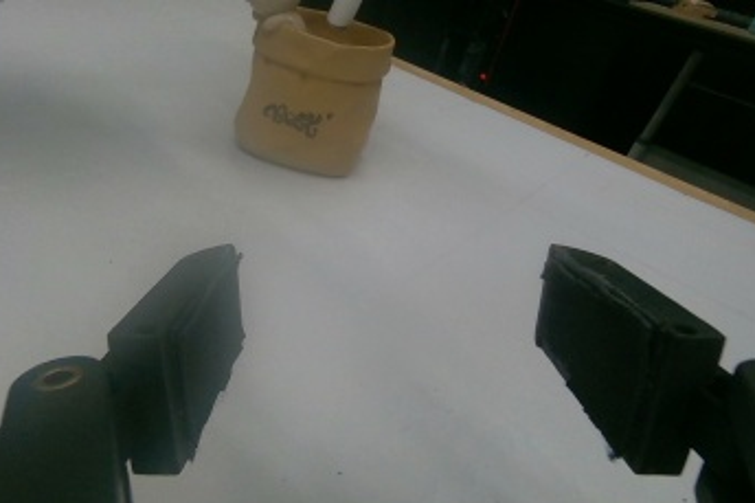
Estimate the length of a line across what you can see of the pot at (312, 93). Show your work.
Real span ~ 7.2 cm
Edge pixels: (252, 74), (376, 110)
Span in pixels = sqrt((376 - 252)**2 + (110 - 74)**2) = 129 px
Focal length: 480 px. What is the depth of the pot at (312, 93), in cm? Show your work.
Depth = focal length * real span / span in pixels = 480 * 7.2 / 129 = 26.8 cm
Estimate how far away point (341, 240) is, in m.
0.239
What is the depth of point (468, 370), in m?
0.187
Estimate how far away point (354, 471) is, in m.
0.145
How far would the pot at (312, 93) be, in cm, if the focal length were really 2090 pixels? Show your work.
Depth = focal length * real span / span in pixels = 2090 * 7.2 / 129 = 116.7 cm
